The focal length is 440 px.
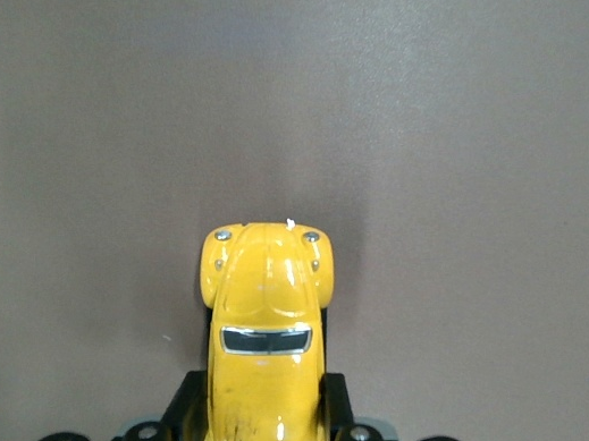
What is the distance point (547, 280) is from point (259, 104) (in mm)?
138

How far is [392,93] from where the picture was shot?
17.5 centimetres

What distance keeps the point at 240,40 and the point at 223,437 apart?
14.2cm

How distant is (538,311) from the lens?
180 millimetres

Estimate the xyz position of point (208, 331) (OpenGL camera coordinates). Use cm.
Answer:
(-3.4, -4.4, -17.0)

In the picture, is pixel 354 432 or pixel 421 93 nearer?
pixel 354 432

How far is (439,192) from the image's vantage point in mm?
177

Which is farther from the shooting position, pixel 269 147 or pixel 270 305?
pixel 269 147

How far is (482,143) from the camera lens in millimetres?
177

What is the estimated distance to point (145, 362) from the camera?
17.0 cm

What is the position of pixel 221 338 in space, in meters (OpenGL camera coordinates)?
(-0.023, -0.037, -0.137)

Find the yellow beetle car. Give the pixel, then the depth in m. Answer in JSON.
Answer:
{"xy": [267, 355], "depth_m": 0.136}

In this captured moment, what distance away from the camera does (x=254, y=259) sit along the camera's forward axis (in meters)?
0.143

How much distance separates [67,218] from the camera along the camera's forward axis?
0.168 meters

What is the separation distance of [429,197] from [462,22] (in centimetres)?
7.1

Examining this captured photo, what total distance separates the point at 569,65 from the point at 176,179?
0.165 metres

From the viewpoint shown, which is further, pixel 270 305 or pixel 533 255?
pixel 533 255

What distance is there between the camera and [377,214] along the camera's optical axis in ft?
0.574
